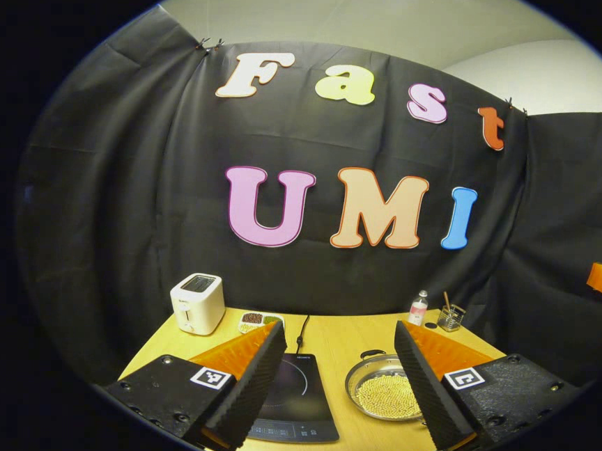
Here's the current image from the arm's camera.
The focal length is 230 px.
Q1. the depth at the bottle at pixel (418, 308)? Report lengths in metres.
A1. 0.629 metres from the camera.

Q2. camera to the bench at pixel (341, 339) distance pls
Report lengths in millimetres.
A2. 625 millimetres from the camera.

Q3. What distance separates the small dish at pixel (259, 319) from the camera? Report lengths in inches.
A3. Roughly 27.5 inches from the viewpoint.

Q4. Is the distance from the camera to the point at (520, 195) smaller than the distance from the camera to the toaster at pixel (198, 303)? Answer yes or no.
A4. no

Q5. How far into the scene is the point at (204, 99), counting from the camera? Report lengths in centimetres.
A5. Its depth is about 67.1 centimetres.

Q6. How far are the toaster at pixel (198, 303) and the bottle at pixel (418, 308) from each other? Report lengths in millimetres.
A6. Approximately 689 millimetres.

